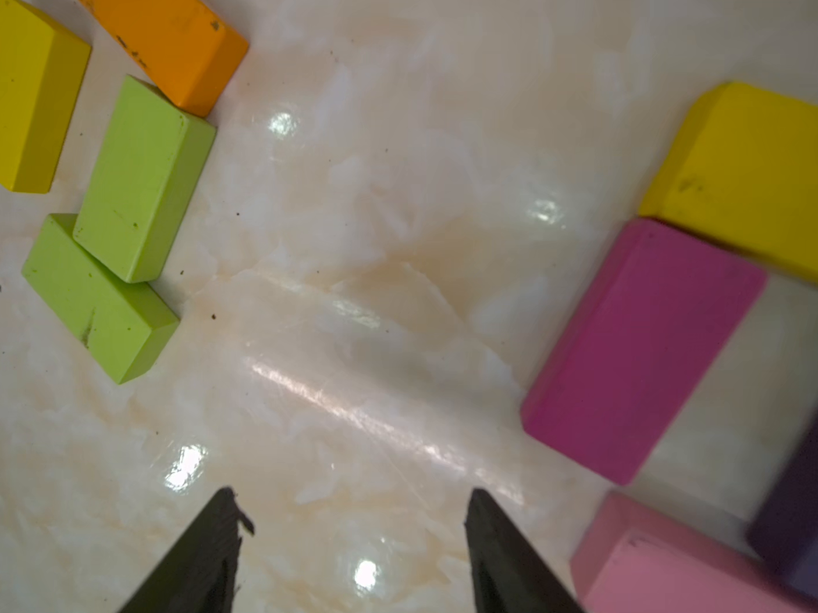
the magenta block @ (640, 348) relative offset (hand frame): 70 millimeters to the right, 33 millimeters up, 21 millimeters forward.
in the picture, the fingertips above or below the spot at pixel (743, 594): Above.
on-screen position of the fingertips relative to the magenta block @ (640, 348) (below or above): Below.
